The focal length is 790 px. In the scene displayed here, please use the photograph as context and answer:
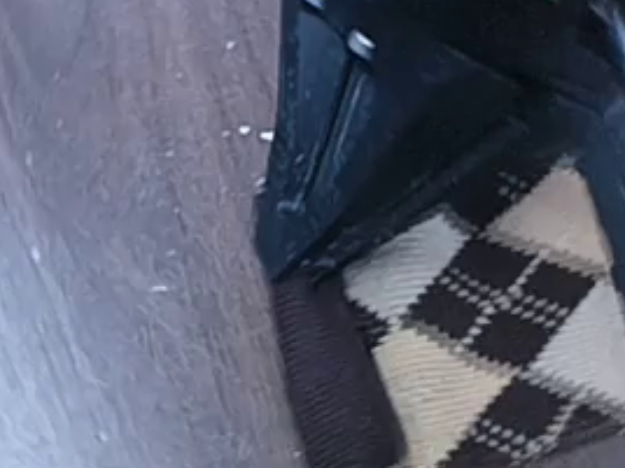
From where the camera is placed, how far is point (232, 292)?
0.20 meters

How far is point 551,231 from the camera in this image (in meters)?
0.21

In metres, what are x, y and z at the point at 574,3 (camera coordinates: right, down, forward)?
(0.046, -0.038, 0.127)

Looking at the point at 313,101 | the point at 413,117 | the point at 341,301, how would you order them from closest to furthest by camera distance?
the point at 413,117, the point at 313,101, the point at 341,301

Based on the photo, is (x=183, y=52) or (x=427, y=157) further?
(x=183, y=52)

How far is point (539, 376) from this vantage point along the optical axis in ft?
0.63

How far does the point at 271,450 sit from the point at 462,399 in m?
0.05

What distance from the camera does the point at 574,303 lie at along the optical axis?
200 mm

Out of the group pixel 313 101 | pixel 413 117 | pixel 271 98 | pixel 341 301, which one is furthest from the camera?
pixel 271 98

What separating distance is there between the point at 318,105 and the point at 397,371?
0.221 feet

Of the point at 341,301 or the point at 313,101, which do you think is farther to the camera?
the point at 341,301

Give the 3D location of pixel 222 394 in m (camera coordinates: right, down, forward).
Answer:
(-0.021, 0.038, 0.185)

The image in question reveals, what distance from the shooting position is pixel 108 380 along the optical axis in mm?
183

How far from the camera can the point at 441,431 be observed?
0.610 feet

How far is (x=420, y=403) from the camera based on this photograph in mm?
188

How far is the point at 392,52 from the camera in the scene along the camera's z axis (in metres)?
0.14

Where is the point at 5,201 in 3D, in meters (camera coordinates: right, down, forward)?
(-0.081, -0.008, 0.198)

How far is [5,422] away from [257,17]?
0.14m

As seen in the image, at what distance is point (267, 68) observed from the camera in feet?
0.73

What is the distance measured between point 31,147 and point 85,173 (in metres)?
0.02

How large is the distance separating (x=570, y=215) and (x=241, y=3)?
0.11m

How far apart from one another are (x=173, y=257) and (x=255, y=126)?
0.04 m

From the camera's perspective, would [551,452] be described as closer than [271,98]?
Yes
